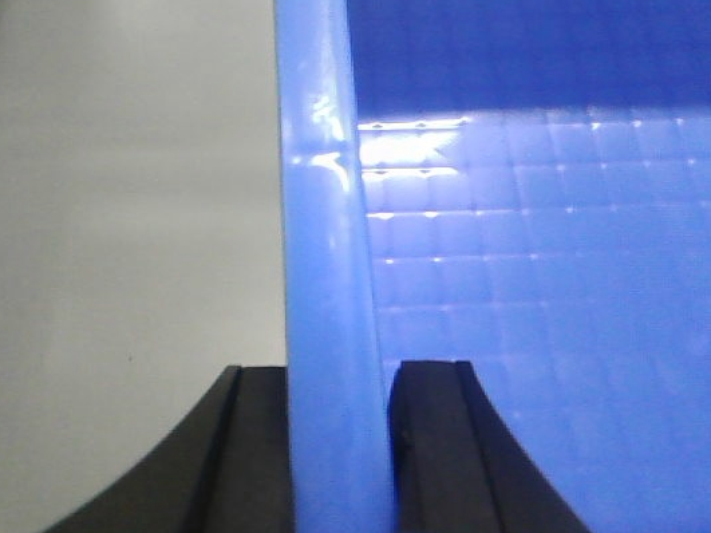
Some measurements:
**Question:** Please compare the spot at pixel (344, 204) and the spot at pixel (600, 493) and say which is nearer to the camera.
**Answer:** the spot at pixel (344, 204)

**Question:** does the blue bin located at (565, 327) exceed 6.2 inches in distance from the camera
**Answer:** yes

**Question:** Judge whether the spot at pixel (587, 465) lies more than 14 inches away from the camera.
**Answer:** no

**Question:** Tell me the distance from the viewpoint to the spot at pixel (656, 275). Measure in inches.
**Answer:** roughly 10.8 inches

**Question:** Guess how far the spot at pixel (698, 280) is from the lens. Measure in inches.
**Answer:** roughly 11.3 inches

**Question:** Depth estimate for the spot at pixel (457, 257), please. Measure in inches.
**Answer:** roughly 10.8 inches

